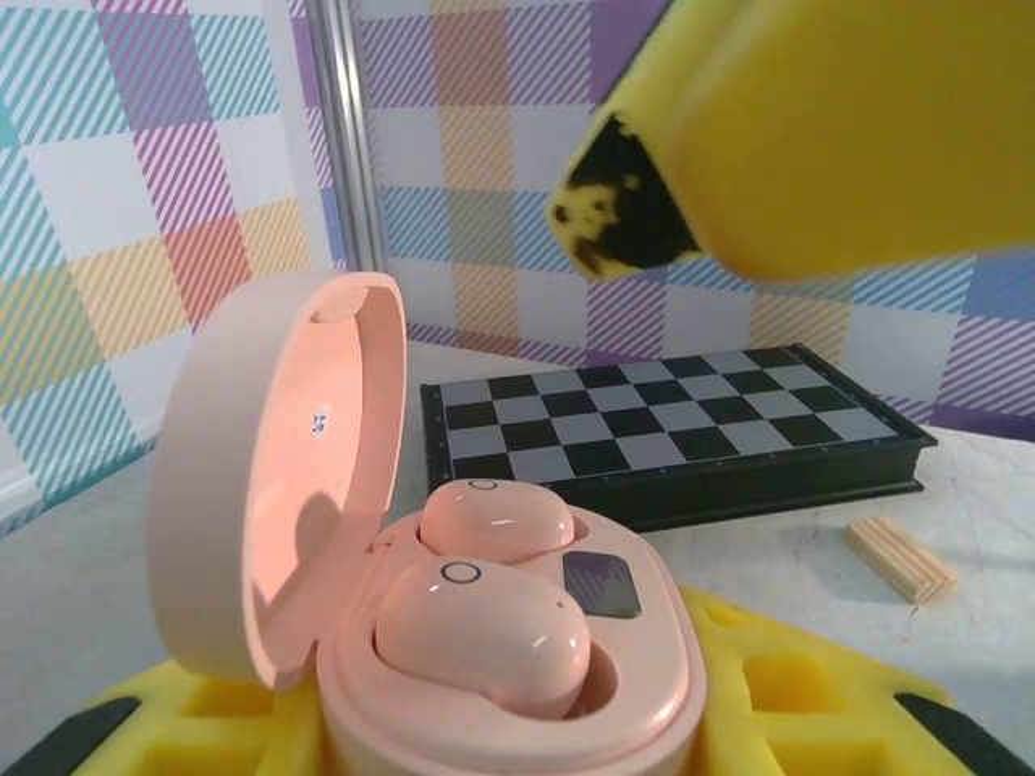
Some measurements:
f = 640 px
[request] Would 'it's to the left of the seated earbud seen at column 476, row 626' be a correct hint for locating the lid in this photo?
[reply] yes
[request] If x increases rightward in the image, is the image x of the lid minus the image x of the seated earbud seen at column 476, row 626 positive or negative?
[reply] negative
